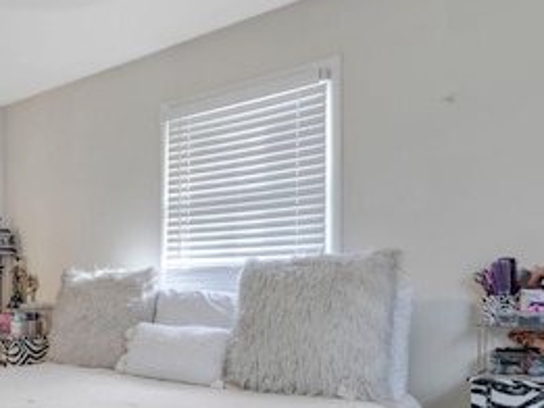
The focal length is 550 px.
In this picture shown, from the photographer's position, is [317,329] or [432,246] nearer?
[317,329]

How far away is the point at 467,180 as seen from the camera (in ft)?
8.29

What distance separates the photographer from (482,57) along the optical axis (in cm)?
258

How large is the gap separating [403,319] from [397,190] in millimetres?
655

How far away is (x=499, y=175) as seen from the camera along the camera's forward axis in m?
2.48

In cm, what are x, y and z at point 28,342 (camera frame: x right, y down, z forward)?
(-157, 89, 324)

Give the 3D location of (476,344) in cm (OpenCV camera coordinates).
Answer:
(81, 60, 241)

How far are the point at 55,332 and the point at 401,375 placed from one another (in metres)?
1.82

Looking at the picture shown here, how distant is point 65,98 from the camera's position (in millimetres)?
3779

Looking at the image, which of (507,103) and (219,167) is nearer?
(507,103)

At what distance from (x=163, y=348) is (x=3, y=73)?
89.2 inches

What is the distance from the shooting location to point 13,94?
12.8ft

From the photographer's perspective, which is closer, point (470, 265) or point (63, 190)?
point (470, 265)

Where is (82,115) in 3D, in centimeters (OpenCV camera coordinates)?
(-130, -59, 369)

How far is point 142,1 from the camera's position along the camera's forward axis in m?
2.80

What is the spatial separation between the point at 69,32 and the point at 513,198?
232 centimetres

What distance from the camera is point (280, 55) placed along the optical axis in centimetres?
302

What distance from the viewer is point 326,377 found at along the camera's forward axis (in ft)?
6.78

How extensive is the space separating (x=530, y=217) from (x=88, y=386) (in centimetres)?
188

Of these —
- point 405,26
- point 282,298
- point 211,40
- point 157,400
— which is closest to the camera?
point 157,400

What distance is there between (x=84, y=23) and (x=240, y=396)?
2.11 meters

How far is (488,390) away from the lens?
206cm

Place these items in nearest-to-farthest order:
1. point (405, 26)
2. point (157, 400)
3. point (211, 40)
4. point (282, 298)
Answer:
point (157, 400), point (282, 298), point (405, 26), point (211, 40)
